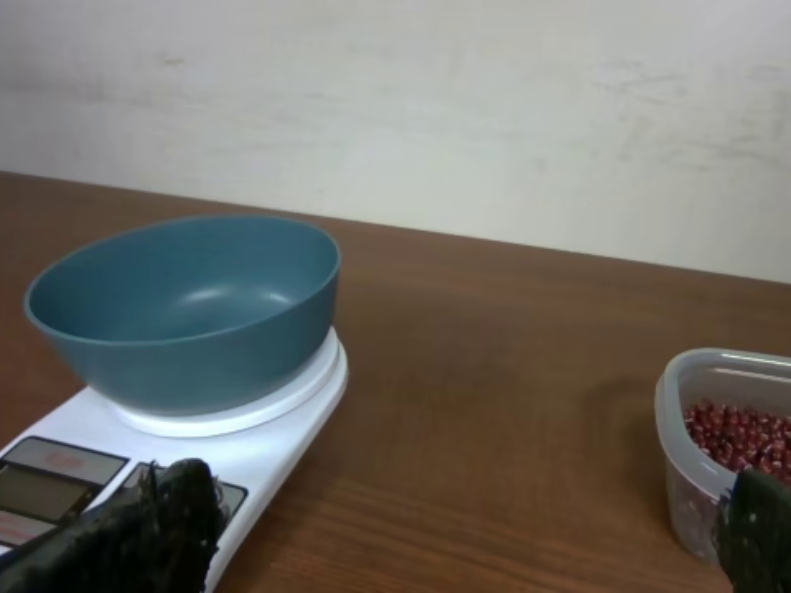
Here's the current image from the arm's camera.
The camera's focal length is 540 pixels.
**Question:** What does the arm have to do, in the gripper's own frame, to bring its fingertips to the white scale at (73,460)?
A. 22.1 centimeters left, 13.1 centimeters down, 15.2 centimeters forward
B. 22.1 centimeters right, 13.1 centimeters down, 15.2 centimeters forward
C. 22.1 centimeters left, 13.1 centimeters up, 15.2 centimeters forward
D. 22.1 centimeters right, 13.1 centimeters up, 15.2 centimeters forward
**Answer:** A. 22.1 centimeters left, 13.1 centimeters down, 15.2 centimeters forward

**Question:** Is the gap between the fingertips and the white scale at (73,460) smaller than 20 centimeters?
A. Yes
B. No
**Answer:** B. No

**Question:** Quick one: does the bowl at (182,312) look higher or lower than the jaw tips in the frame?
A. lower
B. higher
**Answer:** B. higher

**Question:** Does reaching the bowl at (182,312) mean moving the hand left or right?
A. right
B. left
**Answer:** B. left

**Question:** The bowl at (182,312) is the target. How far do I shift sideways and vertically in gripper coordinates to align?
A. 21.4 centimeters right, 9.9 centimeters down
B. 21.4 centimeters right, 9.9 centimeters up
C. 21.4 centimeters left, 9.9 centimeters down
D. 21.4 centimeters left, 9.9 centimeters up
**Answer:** C. 21.4 centimeters left, 9.9 centimeters down

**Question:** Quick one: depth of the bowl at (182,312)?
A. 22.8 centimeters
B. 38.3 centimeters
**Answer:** B. 38.3 centimeters

